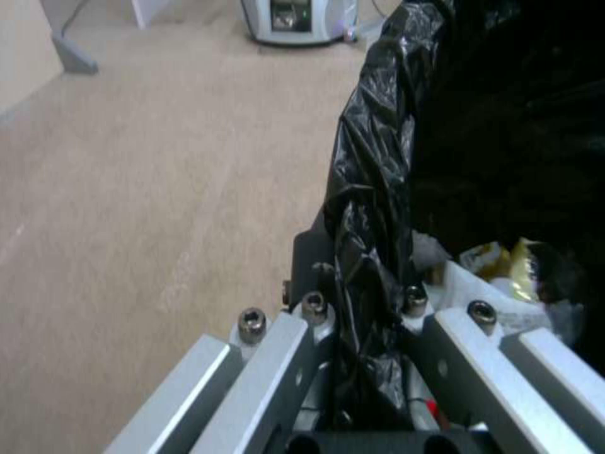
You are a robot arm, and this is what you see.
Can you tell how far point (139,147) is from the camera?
Around 87.9 cm.
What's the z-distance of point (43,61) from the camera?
Around 112.4 cm.
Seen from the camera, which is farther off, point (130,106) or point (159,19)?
Point (159,19).
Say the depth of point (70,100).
Around 106.2 cm.
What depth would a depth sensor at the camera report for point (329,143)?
Around 85.8 cm.
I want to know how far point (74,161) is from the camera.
Around 84.7 cm.
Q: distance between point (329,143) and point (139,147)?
Around 54.3 cm.
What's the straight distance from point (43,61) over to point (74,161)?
Around 52.9 cm.
